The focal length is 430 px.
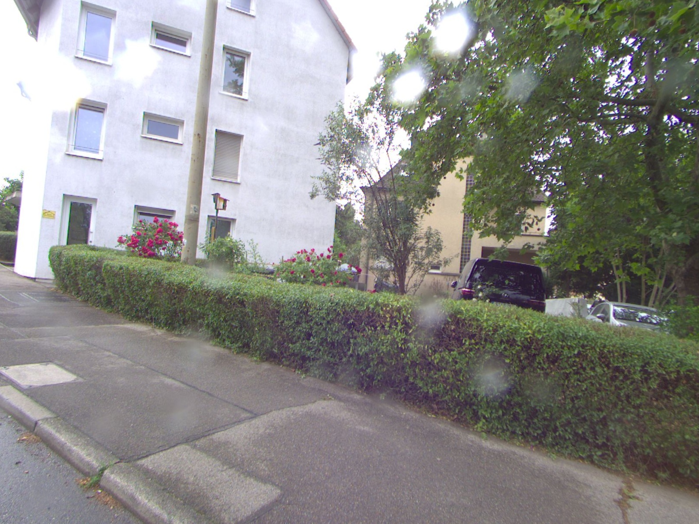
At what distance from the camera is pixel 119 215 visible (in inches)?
507

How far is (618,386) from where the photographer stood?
334 cm

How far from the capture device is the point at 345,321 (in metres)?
4.86

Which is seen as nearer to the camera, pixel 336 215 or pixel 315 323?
pixel 315 323

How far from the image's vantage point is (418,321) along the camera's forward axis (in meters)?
4.29

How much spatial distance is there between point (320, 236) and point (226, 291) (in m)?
9.51

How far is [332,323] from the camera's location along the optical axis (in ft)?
16.0

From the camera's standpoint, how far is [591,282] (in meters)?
22.4

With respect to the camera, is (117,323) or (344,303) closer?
(344,303)

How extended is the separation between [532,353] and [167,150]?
503 inches

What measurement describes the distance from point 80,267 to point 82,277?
0.22 m

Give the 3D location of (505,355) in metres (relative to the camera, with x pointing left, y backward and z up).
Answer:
(-1.35, -3.73, -0.78)

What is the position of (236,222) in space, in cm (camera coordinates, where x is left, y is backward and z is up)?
(376, -1432, 127)

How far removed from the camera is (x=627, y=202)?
6.26 metres

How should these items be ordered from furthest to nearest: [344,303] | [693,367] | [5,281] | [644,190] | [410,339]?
[5,281] → [644,190] → [344,303] → [410,339] → [693,367]

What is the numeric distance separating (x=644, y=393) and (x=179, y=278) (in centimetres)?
602

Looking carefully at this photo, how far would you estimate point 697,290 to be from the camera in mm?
7712

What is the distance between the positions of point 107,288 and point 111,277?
46 centimetres

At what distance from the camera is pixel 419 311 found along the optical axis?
429 cm

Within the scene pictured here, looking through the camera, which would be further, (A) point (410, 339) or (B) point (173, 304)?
(B) point (173, 304)

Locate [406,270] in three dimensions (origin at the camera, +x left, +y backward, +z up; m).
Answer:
(-1.00, -7.53, -0.15)

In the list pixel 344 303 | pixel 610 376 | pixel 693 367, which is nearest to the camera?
pixel 693 367

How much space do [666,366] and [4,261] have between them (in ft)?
75.8
